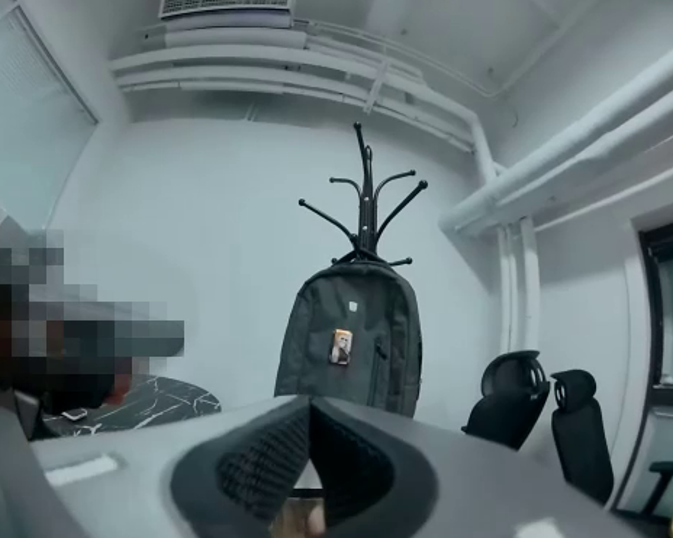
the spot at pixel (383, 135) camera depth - 1.66 meters
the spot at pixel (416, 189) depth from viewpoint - 0.50 meters
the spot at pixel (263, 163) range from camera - 1.36 meters
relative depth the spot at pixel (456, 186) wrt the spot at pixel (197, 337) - 0.70 meters
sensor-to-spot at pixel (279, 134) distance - 1.44 meters
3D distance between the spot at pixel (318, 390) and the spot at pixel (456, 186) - 1.94 meters
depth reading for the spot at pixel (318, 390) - 0.43 meters
